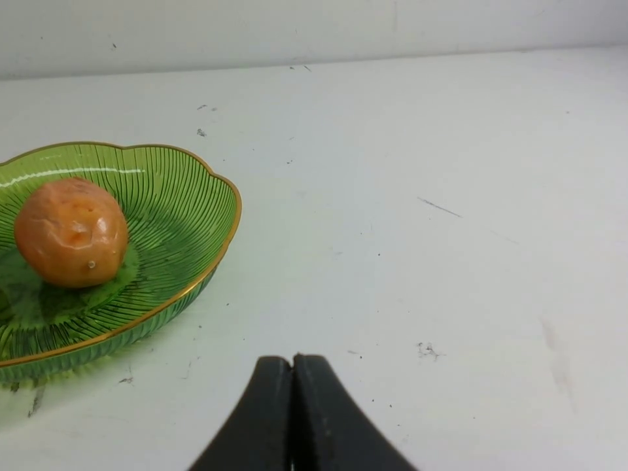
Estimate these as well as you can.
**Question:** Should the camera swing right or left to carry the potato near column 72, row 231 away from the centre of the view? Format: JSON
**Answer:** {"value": "right"}

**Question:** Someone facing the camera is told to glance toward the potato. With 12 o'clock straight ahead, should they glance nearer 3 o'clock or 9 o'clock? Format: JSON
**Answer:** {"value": "3 o'clock"}

